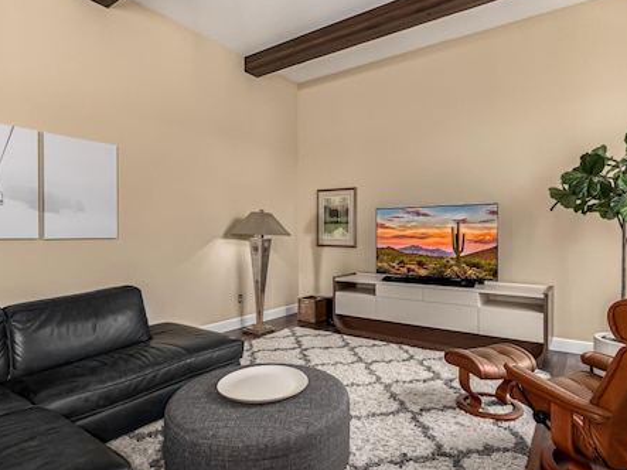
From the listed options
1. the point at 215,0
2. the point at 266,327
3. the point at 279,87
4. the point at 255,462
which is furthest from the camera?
the point at 279,87

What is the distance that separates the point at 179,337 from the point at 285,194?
289 centimetres

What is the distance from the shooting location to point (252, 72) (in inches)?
189

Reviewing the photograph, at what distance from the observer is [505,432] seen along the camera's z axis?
217 cm

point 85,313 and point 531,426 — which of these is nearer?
point 531,426

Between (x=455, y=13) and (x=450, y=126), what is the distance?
1.17 metres

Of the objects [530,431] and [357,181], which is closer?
[530,431]

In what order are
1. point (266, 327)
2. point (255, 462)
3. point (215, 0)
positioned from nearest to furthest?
point (255, 462), point (215, 0), point (266, 327)

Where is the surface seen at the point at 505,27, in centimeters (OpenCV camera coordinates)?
(199, -214, 397)

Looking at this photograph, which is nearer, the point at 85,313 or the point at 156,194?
the point at 85,313

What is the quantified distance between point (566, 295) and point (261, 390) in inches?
126

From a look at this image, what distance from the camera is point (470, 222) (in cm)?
397

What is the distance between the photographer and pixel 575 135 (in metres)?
3.60

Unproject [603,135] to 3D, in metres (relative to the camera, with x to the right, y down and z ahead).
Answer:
(2.68, -0.92, 3.48)

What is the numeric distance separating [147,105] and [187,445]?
3236mm

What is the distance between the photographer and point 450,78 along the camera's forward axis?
434 centimetres

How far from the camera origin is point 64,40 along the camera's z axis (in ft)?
10.6

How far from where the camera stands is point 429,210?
4.25 m

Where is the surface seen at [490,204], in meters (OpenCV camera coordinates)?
(1.80, -0.31, 3.87)

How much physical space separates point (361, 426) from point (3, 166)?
9.95 feet

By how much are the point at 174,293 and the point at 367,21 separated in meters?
3.32

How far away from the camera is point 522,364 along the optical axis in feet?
7.89

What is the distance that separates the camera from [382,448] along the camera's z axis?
2044 mm
